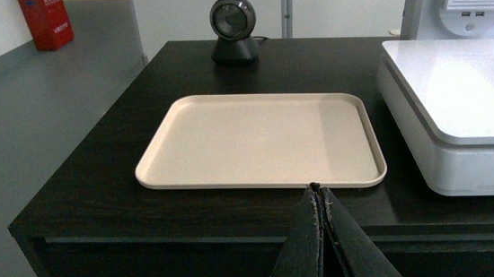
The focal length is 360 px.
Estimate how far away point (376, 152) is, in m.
0.46
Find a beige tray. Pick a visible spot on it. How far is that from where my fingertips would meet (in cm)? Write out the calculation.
Where the fingertips would meet: pixel (315, 194), depth ≈ 10.0 cm
Beige tray: pixel (249, 141), depth ≈ 50.3 cm
Forward = object depth - fingertip depth = 50.3 - 10.0 = 40.3 cm
Right of the fingertips ≈ -5.7 cm
Down from the fingertips ≈ 1.7 cm
Total distance = √(forward² + right² + down²) = √(40.3² + (-5.7)² + 1.7²) = 40.7 cm
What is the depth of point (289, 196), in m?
0.41
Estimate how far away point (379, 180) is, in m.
0.41
